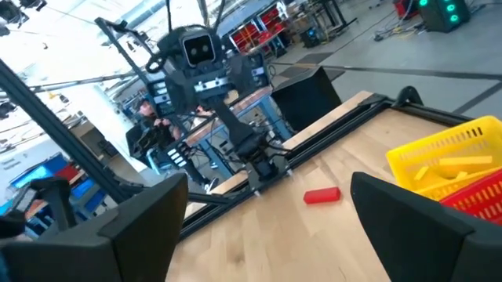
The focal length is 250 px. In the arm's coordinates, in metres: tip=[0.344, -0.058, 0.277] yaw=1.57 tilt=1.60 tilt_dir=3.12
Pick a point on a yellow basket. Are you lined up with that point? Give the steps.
Yellow basket: at (451, 160)
Where the gripper would land if it went straight down: below the image
Offset right in the image ~ 0.198 m
Offset up in the image ~ 0.264 m
Image right, in the arm's axes = (cos(yaw), sin(yaw)) = (cos(1.57), sin(1.57)) = (0.001, 1.000)
Image up, in the arm's axes = (-sin(yaw), cos(yaw)) = (-1.000, 0.001)
Move = offset right * image right + offset up * image up = 0.198 * (0.001, 1.000) + 0.264 * (-1.000, 0.001) = (-0.264, 0.198) m
New position = tip + move = (0.344, -0.058) + (-0.264, 0.198) = (0.080, 0.140) m
Distance to move = sqrt((-0.264)**2 + 0.198**2) = 0.330 m
Lined up (within 0.02 m)? 0.330 >= 0.02, so no
